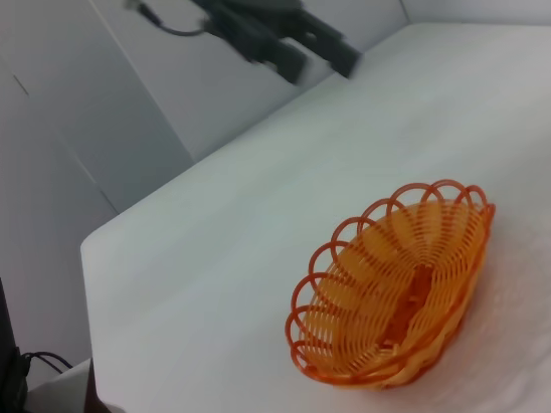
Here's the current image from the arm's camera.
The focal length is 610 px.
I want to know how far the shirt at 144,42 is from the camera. I can't spot any shirt.
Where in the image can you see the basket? 399,284
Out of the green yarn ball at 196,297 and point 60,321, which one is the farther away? I can't see the green yarn ball here.
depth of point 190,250 That's 69.1 cm.
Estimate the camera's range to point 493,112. Its depth is about 59.7 cm.
